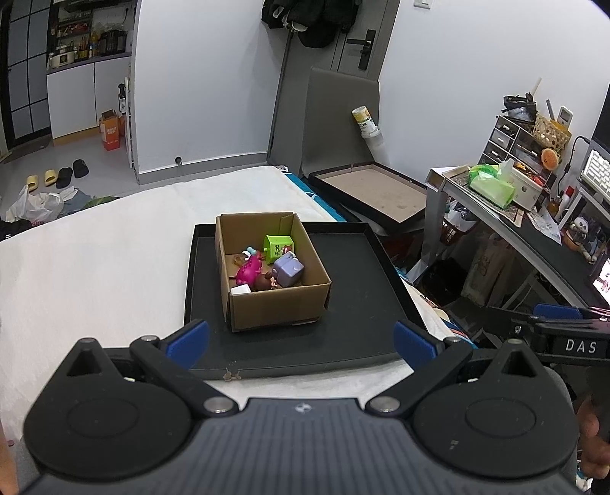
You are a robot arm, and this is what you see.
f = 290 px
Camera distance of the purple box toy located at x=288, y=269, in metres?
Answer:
0.510 meters.
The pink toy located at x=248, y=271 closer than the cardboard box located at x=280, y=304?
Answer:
No.
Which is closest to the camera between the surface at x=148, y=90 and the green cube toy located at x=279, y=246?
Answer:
The green cube toy located at x=279, y=246.
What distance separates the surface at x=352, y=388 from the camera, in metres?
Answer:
0.413 meters.
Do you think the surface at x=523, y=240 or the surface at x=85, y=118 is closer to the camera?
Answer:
The surface at x=523, y=240.
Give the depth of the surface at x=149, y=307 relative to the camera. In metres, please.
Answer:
0.449 meters.
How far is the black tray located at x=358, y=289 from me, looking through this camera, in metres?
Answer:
0.573 meters.
